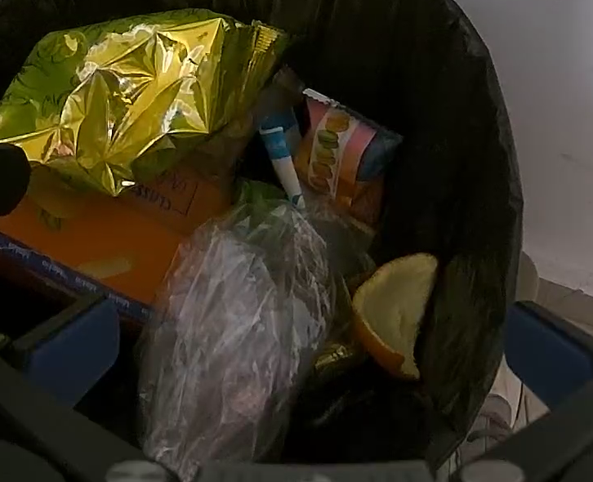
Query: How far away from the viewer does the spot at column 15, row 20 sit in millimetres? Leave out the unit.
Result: 278
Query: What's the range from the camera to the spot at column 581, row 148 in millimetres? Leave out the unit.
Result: 299
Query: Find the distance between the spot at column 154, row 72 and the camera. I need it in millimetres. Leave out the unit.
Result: 238
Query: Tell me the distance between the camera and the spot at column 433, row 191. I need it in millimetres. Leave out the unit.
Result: 273
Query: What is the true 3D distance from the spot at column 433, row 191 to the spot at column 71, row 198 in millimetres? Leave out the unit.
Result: 167
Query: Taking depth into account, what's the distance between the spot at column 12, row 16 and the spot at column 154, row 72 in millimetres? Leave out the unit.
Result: 107
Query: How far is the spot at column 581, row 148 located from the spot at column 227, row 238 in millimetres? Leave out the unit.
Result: 194
